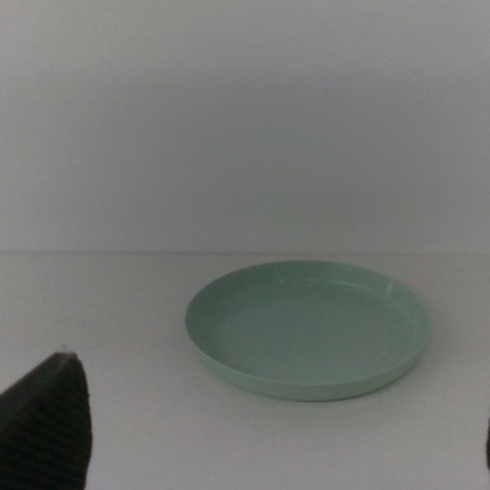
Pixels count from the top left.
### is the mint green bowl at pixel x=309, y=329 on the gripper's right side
Yep

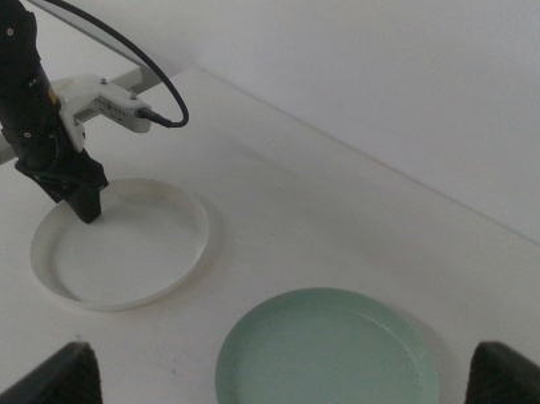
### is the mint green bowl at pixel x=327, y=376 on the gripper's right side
Yep

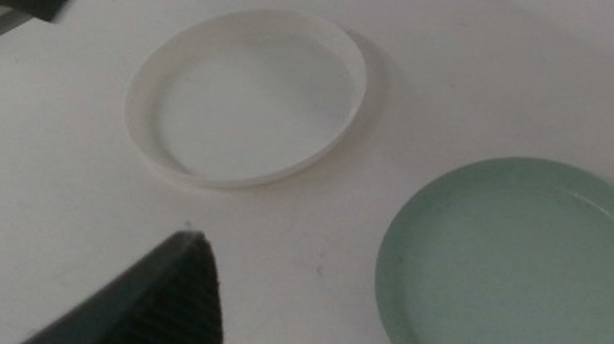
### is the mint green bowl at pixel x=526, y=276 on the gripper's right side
Yep

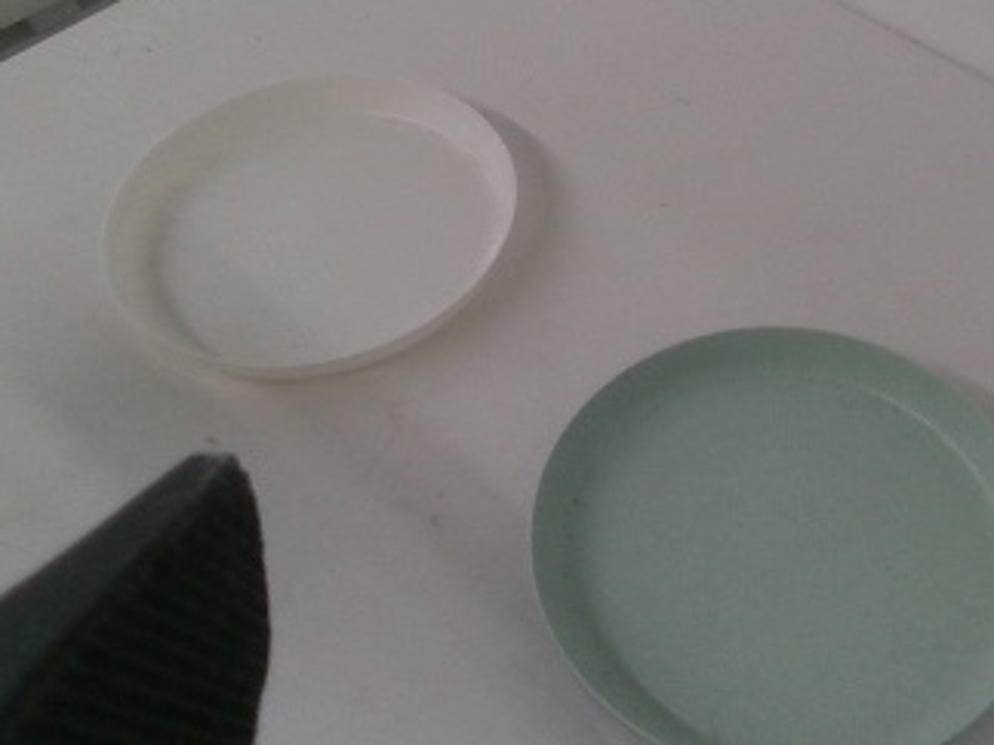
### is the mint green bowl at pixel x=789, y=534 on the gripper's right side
Yep

